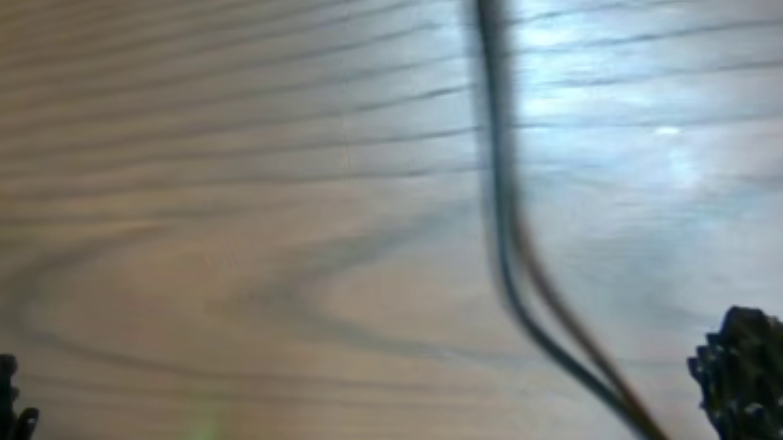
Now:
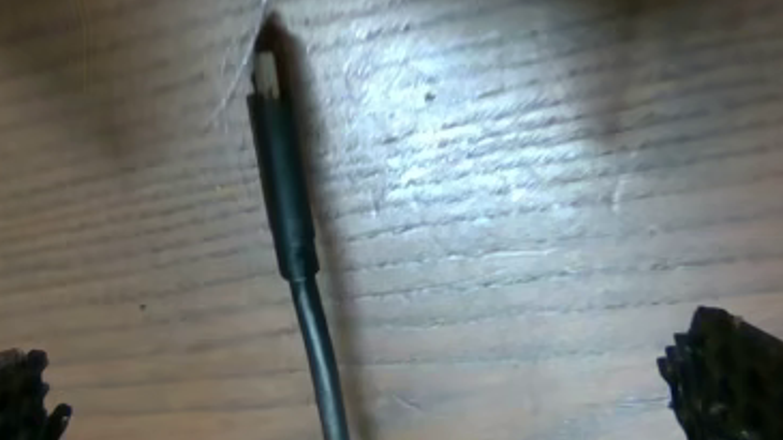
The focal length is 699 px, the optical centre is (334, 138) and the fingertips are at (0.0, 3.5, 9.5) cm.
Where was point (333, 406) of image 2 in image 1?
[492, 173]
